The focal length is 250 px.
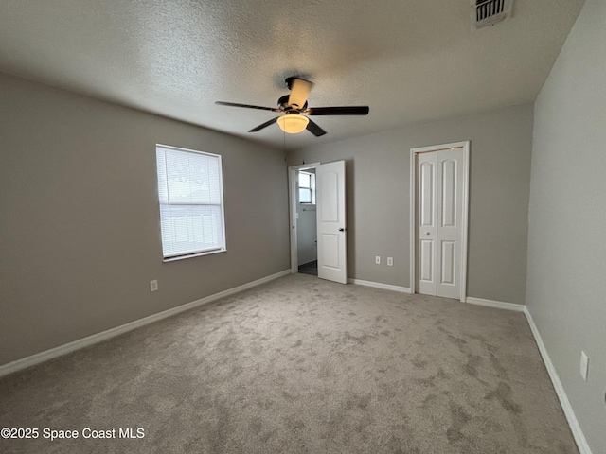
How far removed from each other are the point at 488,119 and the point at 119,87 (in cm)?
395

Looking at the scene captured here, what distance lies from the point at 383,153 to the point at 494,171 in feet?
4.64

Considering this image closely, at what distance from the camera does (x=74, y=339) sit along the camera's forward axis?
90.5 inches

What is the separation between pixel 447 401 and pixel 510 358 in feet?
2.89

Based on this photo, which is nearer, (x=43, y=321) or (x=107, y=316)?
(x=43, y=321)

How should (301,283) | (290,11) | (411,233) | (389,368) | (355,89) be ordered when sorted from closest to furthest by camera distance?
(290,11)
(389,368)
(355,89)
(411,233)
(301,283)

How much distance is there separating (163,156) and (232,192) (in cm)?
106

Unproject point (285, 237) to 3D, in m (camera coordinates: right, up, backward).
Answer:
(-0.34, -0.21, -4.81)

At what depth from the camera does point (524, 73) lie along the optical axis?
2.11m

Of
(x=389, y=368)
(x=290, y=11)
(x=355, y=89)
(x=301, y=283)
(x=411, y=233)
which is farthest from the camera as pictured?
(x=301, y=283)

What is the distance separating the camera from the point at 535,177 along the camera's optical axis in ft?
8.42

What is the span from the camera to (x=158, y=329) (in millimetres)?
2668

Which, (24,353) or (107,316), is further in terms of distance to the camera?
(107,316)

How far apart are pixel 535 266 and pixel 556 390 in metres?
1.24

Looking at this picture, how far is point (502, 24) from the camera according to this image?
60.6 inches

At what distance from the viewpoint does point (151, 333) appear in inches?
102

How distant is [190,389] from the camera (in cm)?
174

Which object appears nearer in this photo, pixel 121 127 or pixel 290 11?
pixel 290 11

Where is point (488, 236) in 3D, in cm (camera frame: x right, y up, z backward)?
(229, -12, -304)

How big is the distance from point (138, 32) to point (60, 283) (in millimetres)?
2190

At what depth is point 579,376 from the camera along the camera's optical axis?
1.34 metres

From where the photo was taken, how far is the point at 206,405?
62.6 inches

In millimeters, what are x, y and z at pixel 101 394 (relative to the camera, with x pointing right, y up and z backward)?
(-1394, -1165, -1705)
